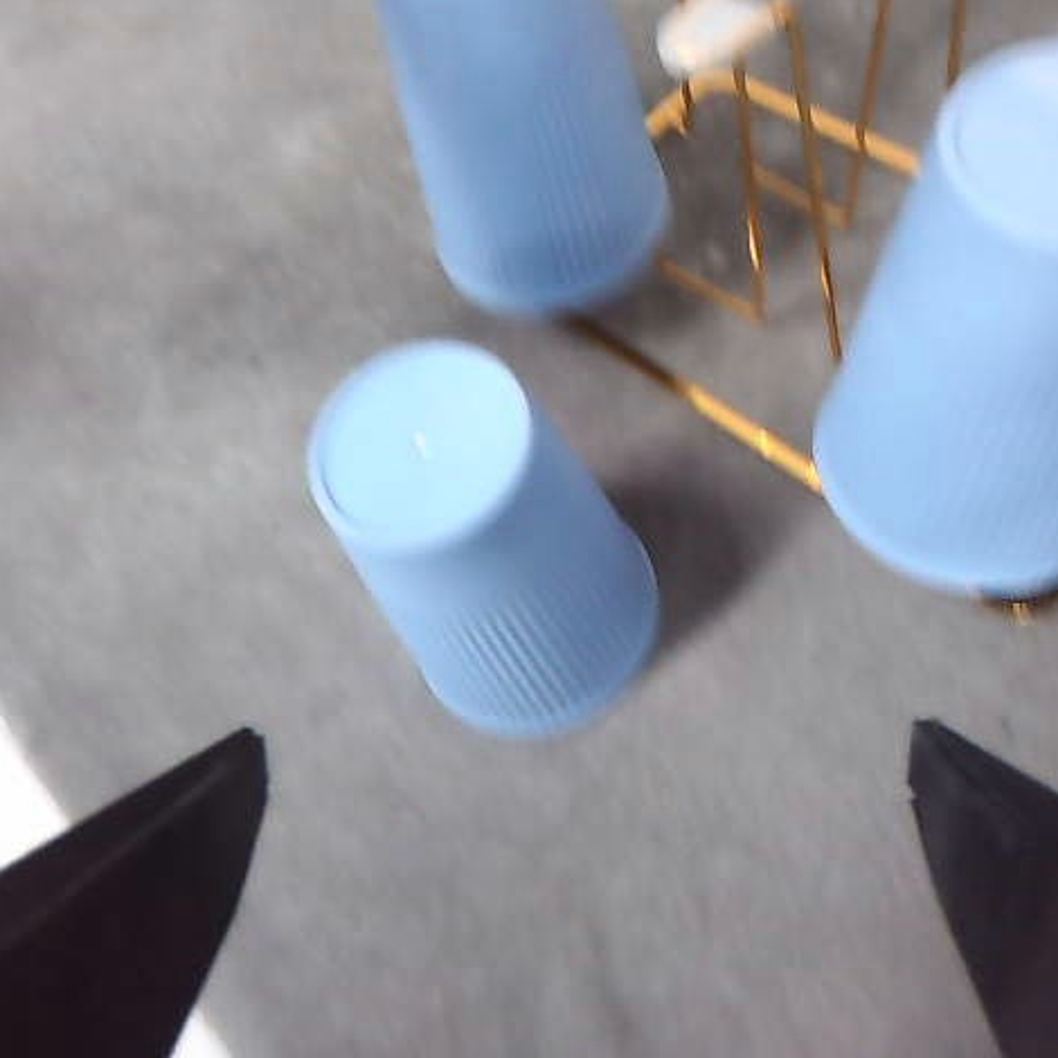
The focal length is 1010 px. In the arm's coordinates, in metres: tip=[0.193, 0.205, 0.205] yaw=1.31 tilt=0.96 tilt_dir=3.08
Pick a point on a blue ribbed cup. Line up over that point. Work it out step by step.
Blue ribbed cup: pixel (482, 534)
Going straight down, the gripper lands at: (758, 977)
Offset right in the image ≈ -0.044 m
Offset up in the image ≈ 0.079 m
Image right, in the arm's axes = (cos(yaw), sin(yaw)) = (cos(1.31), sin(1.31)) = (0.258, 0.966)
Image up, in the arm's axes = (-sin(yaw), cos(yaw)) = (-0.966, 0.258)
Move = offset right * image right + offset up * image up = -0.044 * (0.258, 0.966) + 0.079 * (-0.966, 0.258) = (-0.088, -0.022) m
New position = tip + move = (0.193, 0.205) + (-0.088, -0.022) = (0.105, 0.183) m
Distance to move = sqrt((-0.088)^2 + (-0.022)^2) = 0.091 m
Lined up to begin with (within 0.02 m)? 0.091 >= 0.02, so no
